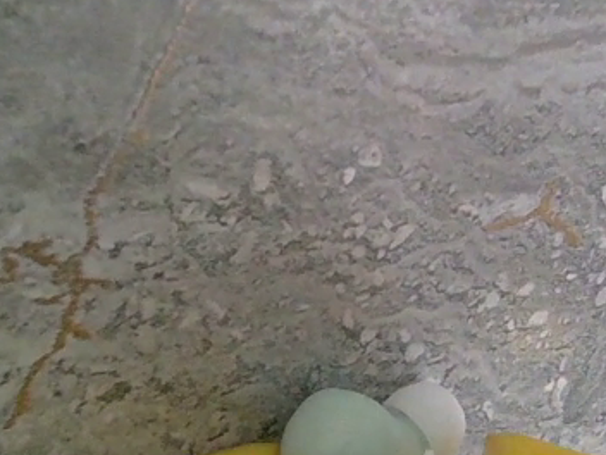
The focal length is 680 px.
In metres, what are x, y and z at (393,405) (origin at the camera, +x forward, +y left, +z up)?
(0.095, -0.013, -0.025)

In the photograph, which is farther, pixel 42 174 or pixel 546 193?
pixel 546 193

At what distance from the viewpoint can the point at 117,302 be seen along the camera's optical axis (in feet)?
0.24

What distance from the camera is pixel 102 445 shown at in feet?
0.26

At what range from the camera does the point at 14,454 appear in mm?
75

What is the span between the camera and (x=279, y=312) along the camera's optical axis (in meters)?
0.08

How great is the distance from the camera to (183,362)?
0.08m

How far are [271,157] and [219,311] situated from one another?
0.02 metres

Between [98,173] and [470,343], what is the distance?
62 mm

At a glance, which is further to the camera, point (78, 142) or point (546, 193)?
point (546, 193)

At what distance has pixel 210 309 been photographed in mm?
79

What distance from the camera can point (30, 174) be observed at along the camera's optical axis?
0.07 metres

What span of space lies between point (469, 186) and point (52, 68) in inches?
2.08

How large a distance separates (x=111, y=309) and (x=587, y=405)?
3.72 inches

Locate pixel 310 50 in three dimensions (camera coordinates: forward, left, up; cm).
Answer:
(7.2, -0.1, 1.9)

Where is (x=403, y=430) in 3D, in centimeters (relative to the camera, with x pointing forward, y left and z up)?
(8.4, -1.3, -2.5)

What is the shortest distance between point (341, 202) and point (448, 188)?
16mm

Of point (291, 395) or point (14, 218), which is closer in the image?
point (14, 218)

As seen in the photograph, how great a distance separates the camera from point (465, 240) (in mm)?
93

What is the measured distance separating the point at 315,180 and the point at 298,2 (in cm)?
2.0

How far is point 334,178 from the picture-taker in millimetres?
79
